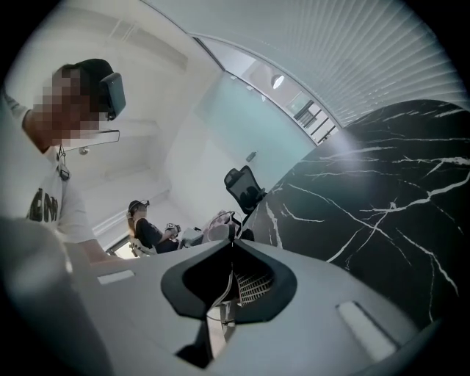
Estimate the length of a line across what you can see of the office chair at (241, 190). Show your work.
Physical size ~ 44.5 cm
Edge pixels: (233, 197), (256, 180)
Apparent size = sqrt((256 - 233)**2 + (197 - 180)**2) = 29 px
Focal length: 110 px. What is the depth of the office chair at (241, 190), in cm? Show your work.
Depth = focal length * physical size / apparent size = 110 * 44.5 / 29 = 168.8 cm
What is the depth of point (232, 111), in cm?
161.0
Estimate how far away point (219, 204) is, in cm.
224.5
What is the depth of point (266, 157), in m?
1.663
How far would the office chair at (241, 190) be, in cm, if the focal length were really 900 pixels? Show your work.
Depth = focal length * physical size / apparent size = 900 * 44.5 / 29 = 1381.0 cm
